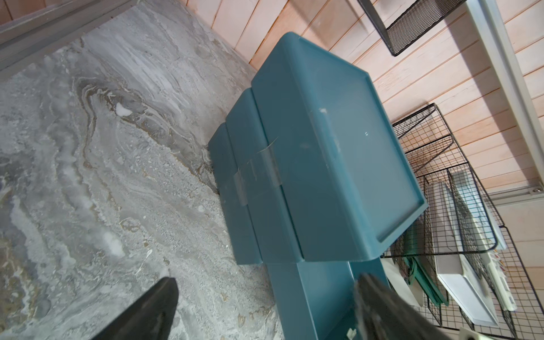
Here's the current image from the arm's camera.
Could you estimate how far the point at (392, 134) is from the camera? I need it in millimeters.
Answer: Close to 268 mm.
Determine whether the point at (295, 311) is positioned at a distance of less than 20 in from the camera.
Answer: Yep.
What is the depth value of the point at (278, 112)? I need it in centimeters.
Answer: The point at (278, 112) sits about 19.6 cm away.
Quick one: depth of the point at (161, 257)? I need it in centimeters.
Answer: Roughly 25.1 cm from the viewpoint.
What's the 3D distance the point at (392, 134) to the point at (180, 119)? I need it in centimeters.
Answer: Just about 33.7 cm.
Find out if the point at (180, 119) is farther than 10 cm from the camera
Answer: Yep.
